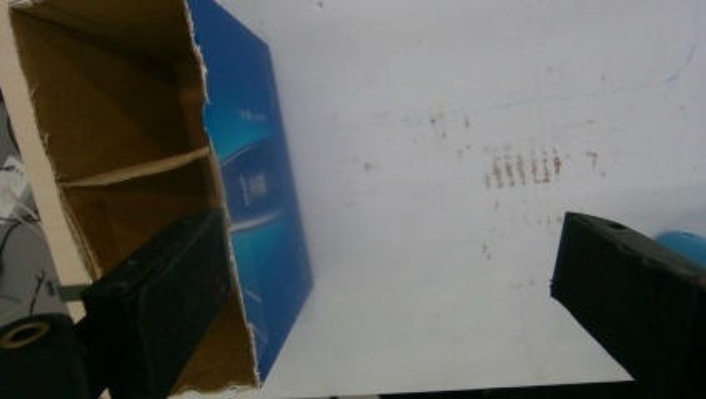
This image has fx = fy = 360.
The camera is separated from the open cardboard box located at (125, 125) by 10.7 in.
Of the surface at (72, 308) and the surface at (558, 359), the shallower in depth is the surface at (558, 359).
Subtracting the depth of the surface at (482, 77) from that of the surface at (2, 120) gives 29.7 in.
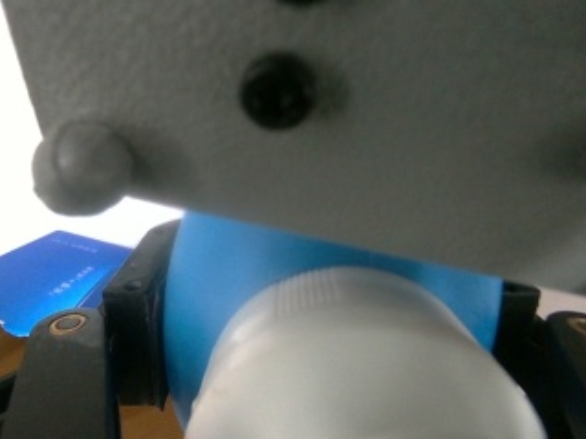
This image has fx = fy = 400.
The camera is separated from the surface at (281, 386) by 2.4 in.
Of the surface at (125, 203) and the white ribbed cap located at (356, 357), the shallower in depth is the white ribbed cap located at (356, 357).
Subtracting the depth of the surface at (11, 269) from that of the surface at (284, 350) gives -9.1 in.
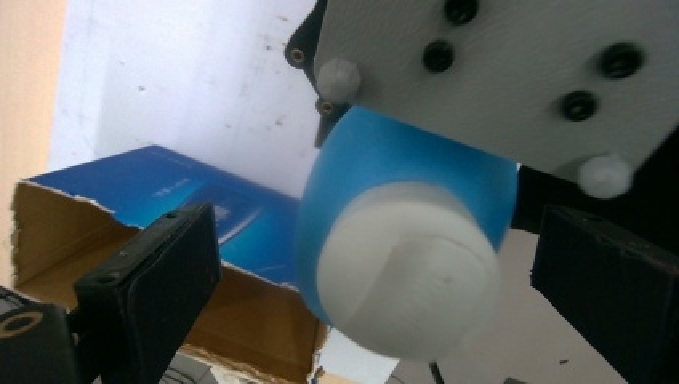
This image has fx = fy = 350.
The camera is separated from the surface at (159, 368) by 3.2 in.
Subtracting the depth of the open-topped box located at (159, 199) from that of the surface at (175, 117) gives 3.8 in.
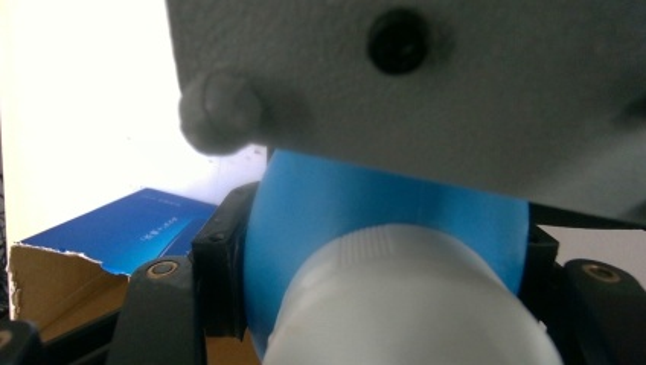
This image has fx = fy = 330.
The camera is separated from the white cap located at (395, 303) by 1.8 in.
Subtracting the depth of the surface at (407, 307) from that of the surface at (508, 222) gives 0.9 in.
